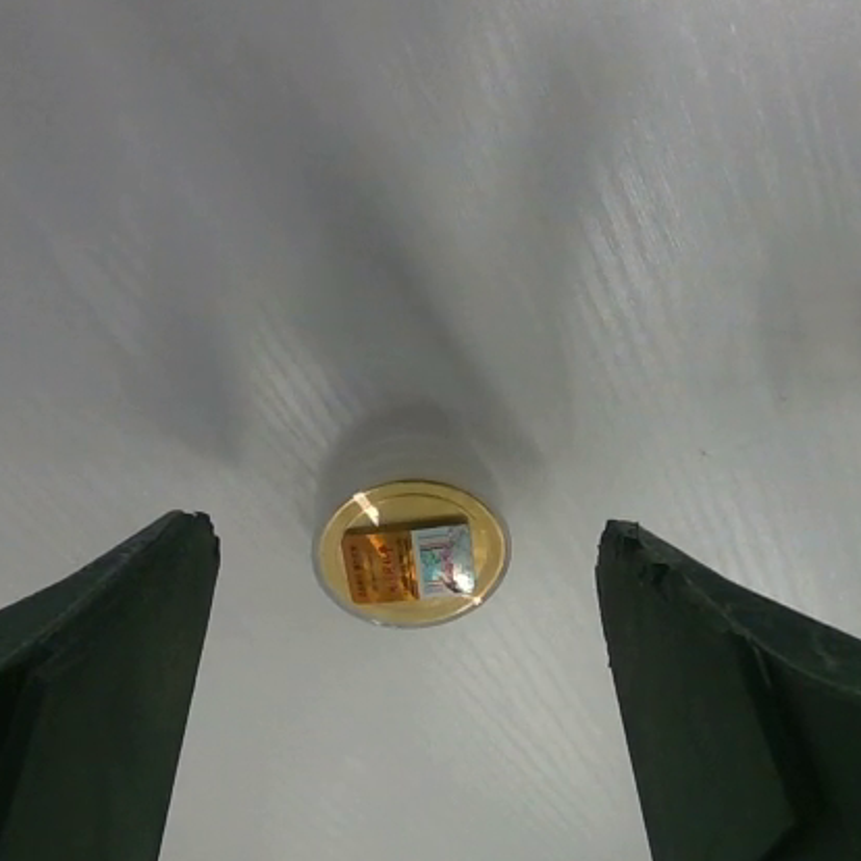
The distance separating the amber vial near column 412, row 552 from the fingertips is 1.0 cm.
